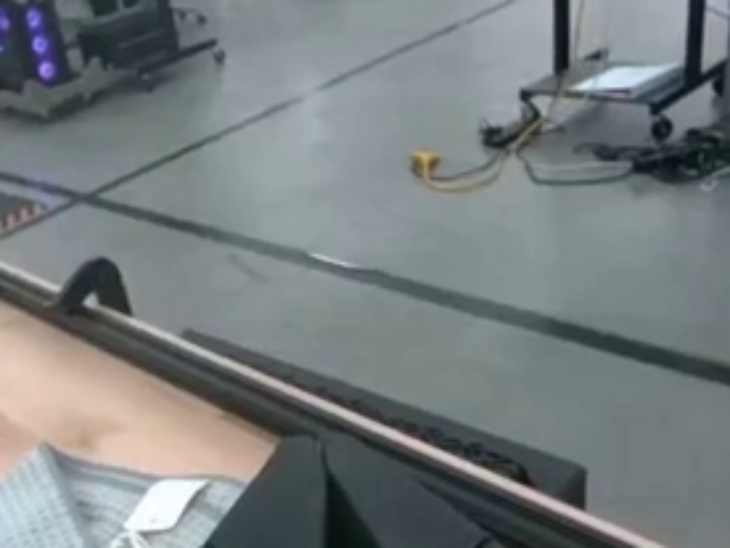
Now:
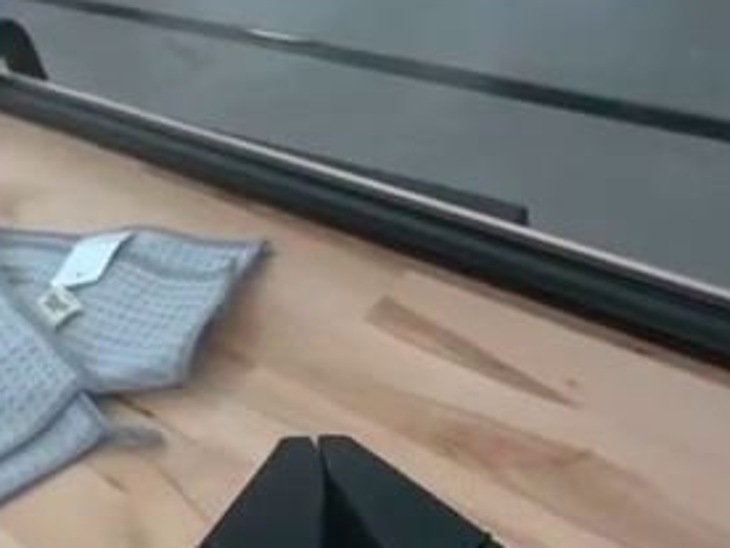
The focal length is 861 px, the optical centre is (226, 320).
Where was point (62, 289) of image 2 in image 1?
[135, 534]
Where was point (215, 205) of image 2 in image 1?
hidden
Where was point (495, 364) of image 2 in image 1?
out of view
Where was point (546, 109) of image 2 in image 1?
[600, 354]
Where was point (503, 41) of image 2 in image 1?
[558, 284]
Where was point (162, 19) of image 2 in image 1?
[230, 238]
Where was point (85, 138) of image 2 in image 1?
[165, 378]
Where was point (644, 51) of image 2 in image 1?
[698, 305]
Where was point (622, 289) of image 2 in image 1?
out of view
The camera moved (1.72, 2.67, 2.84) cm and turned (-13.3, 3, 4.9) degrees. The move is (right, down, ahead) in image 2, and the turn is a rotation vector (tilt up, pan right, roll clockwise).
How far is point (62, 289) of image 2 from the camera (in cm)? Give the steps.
Same point in image 1: (135, 534)
Lens distortion: small
Without the rotation = (135, 534) rotated by (13.3, -3, -4.9) degrees = (102, 339)
Parallax in y = 339 - 289 = 50 px
Pixels from centre = 339 - 320 = 19 px
Depth = (focal length · move down - pixels from centre · move ahead) / parallax = (861 · 2.67 - 19 · 2.84) / 50 = (2298.87 - 53.96) / 50 = 2244.91 / 50 = 44.9 cm
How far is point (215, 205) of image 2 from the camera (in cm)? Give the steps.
Same point in image 1: hidden, so can't triangulate
Depth by eye ≈ 50.4 cm
